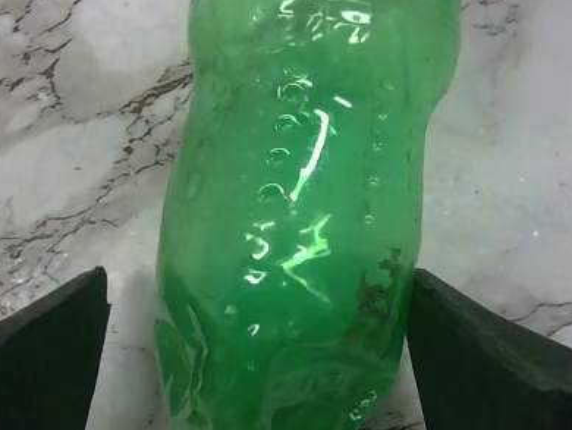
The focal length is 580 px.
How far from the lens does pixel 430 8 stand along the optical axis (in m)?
0.118

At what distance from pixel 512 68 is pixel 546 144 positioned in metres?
0.025

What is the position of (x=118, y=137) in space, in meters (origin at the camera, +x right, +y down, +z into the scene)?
(-0.050, -0.023, 0.171)

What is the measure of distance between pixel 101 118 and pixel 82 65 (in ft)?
0.059

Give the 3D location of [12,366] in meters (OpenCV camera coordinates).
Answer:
(-0.047, 0.026, 0.098)

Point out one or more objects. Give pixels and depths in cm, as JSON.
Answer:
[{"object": "green bottle", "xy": [301, 192], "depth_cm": 11.0}]

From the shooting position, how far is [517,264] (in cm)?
16.7

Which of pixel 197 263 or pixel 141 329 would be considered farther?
pixel 141 329

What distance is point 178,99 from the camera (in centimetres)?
17.3

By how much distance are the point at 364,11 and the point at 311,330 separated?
0.206ft

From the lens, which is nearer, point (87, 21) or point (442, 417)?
point (442, 417)

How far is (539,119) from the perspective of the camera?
17.2 centimetres

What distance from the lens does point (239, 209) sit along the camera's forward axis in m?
0.109

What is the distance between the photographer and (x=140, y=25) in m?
0.175

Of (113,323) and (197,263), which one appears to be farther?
(113,323)

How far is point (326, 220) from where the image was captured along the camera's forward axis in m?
0.111

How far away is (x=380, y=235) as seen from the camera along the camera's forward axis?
0.384ft

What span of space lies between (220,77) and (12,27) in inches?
3.87
